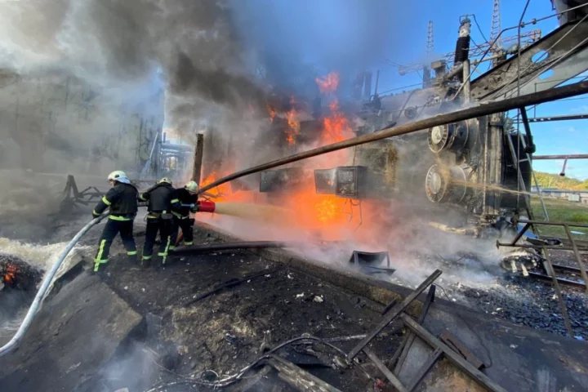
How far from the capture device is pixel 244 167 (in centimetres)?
1797

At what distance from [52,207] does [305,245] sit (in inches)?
491

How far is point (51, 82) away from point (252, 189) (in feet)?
42.6

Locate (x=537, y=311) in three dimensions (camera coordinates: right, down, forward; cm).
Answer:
(463, 220, 509)

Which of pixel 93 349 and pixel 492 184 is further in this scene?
pixel 492 184

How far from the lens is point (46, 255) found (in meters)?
6.71

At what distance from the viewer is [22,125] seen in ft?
48.0

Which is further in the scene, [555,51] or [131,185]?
[555,51]

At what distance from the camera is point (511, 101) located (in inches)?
83.7

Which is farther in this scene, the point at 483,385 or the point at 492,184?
the point at 492,184

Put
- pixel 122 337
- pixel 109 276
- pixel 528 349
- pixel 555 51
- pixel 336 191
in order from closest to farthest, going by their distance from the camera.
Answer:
pixel 528 349 → pixel 122 337 → pixel 109 276 → pixel 555 51 → pixel 336 191

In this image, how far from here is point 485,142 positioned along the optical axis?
25.7 ft

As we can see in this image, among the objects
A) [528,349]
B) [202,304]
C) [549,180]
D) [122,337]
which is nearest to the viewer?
[528,349]

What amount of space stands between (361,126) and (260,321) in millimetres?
12290

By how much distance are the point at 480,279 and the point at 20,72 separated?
21.7 m

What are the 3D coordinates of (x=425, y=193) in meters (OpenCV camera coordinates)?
(4.67, -0.07, 9.50)

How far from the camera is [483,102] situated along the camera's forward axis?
8039mm

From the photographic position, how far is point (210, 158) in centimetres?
2048

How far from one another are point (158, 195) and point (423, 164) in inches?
338

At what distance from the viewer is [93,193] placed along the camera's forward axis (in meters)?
12.1

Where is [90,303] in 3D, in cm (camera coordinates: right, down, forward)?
(-314, 166, 413)

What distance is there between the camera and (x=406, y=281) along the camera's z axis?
246 inches

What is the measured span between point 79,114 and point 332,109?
15864mm
